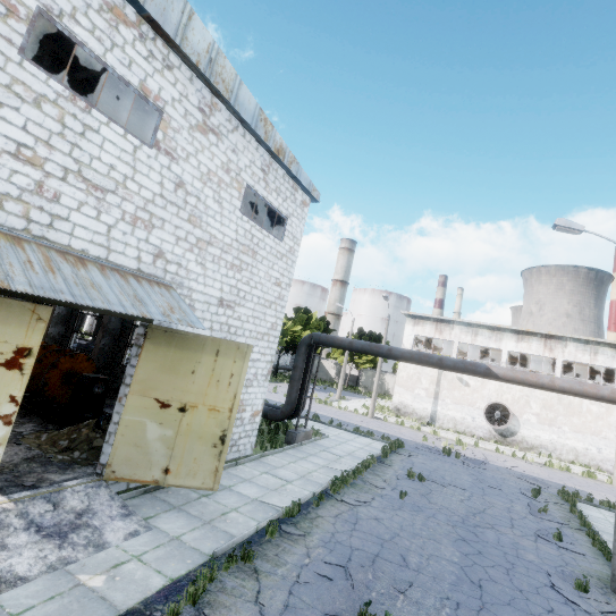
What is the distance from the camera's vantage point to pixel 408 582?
26.4 ft

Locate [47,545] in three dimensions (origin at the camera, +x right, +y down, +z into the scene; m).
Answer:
(-4.64, 4.21, 7.00)

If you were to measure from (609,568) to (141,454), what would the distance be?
13.8m

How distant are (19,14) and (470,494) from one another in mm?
19662

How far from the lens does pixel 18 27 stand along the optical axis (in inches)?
253

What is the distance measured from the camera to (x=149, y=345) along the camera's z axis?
9.65 m

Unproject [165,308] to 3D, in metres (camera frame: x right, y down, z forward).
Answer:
(-3.29, -0.03, 8.64)

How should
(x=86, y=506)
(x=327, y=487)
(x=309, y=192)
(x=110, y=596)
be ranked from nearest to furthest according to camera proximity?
(x=110, y=596) < (x=86, y=506) < (x=327, y=487) < (x=309, y=192)

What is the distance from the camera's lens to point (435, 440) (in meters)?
25.8

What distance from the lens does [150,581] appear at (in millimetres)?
6731

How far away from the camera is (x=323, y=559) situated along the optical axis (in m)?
8.31

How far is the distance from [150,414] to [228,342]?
2.59 metres

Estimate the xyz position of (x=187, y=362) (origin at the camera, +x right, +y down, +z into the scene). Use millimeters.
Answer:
(-3133, 1398, 9831)

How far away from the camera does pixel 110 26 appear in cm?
771

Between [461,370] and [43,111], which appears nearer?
[43,111]

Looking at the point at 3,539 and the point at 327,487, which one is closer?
the point at 3,539

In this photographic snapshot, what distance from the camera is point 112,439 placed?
30.9 ft

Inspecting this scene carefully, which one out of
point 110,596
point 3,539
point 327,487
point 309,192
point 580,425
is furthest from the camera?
point 580,425

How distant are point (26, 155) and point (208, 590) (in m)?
8.48

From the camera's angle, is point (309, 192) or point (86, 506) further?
point (309, 192)

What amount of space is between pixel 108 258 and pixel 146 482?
18.3 ft

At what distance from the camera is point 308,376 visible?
1796 cm

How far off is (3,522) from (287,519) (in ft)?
19.5
